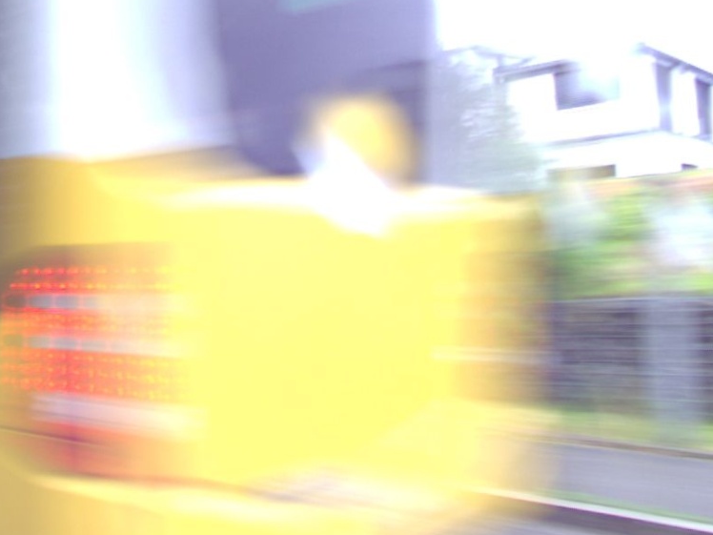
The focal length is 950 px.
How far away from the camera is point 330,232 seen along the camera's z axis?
2.07 meters

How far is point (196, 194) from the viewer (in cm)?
223

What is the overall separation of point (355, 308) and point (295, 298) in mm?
136

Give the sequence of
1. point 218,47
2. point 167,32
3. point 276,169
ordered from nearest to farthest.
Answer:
point 276,169 < point 218,47 < point 167,32

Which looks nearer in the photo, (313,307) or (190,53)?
(313,307)

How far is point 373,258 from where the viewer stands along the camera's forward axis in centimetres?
201

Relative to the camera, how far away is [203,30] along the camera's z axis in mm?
2295

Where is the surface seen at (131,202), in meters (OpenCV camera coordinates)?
(-0.57, -0.16, 2.37)

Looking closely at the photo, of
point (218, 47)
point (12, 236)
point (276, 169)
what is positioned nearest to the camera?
point (276, 169)

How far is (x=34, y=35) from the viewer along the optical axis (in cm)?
271

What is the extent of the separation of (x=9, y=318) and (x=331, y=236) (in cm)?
375

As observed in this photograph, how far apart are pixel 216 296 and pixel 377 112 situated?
570 millimetres

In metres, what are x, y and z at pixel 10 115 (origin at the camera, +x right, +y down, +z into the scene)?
(-1.08, -0.46, 2.85)

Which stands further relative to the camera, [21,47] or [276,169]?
[21,47]

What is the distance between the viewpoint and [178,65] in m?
2.32

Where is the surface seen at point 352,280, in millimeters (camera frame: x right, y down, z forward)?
(-12, 28, 2098)

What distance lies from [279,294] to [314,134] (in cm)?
35

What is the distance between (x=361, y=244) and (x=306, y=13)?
49 cm

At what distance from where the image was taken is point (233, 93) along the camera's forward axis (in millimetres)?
2266

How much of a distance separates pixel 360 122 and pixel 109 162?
0.84m

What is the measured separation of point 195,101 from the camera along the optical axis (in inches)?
81.2

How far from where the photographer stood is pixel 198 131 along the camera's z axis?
7.31 ft
